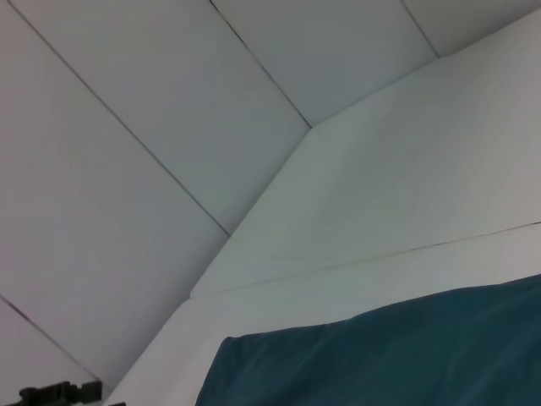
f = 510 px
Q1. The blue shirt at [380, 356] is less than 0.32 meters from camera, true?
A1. No.

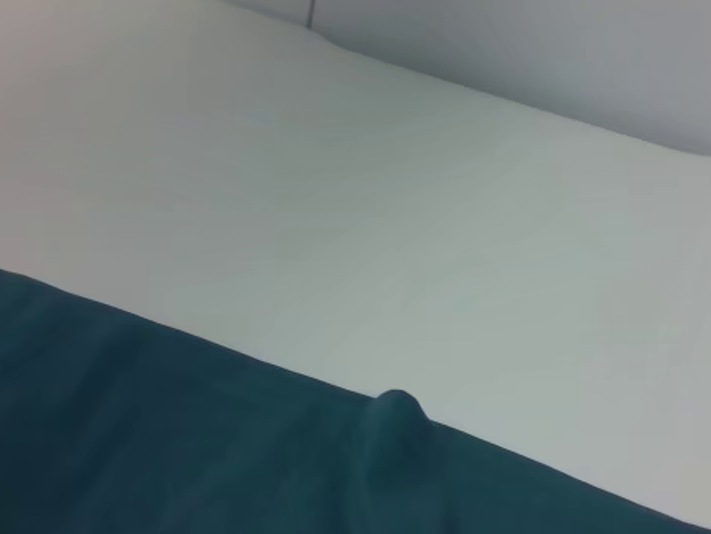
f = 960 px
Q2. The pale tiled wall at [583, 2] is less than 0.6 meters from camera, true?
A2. No.

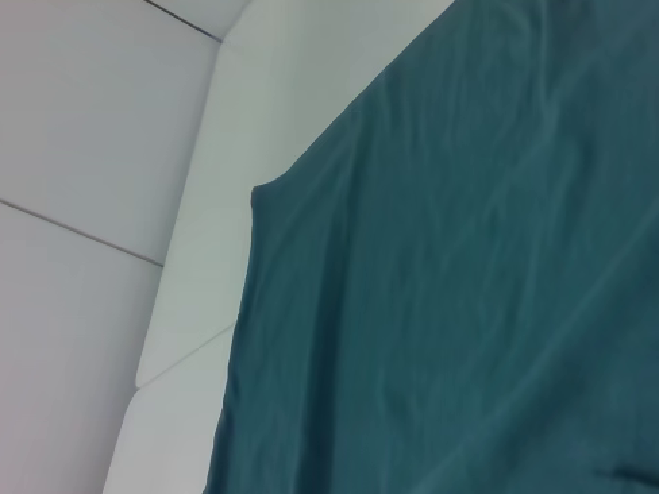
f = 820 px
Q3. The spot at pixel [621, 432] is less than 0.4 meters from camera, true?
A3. Yes.

